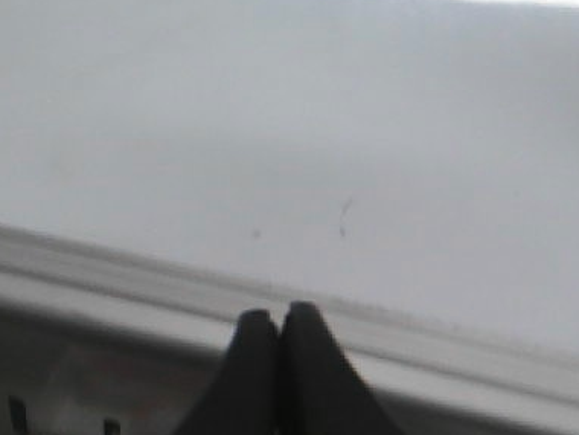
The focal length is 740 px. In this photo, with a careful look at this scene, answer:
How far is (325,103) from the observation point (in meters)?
0.209

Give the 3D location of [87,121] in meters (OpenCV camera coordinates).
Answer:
(-0.057, -0.027, 0.210)

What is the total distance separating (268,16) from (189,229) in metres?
0.065

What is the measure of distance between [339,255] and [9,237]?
0.089 meters

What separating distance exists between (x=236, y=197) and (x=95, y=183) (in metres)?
0.040

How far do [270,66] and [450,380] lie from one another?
98 millimetres

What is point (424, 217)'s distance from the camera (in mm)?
205

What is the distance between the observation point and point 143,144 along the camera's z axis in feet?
0.685

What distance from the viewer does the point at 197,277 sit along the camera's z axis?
20.4 centimetres

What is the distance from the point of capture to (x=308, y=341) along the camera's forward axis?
0.102 meters

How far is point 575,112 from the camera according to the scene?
207mm

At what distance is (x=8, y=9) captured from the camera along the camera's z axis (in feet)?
0.698

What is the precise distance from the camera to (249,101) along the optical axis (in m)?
0.209

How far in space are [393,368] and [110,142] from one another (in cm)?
9.9

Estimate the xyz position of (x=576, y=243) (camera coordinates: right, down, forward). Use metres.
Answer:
(0.077, 0.007, 0.204)

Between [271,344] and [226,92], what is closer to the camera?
[271,344]

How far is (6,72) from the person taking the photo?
0.211 m

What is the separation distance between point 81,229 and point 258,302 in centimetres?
5.2

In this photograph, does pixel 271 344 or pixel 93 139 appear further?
pixel 93 139

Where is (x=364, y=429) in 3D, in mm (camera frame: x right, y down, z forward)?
(8, 22, 82)
